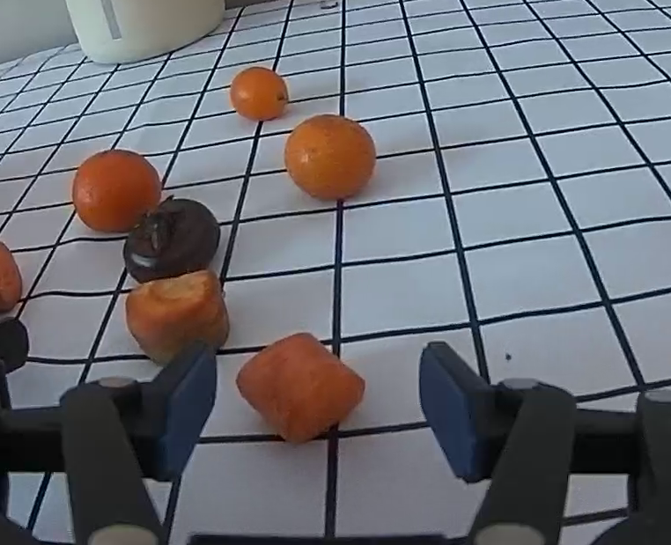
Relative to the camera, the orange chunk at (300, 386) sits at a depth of 17.9 cm.
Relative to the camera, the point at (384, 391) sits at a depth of 20.2 cm.
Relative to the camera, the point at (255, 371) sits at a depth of 18.6 cm.
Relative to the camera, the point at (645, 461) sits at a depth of 7.4 cm.
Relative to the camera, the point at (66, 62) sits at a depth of 53.6 cm.
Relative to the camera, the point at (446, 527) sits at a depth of 16.1 cm.
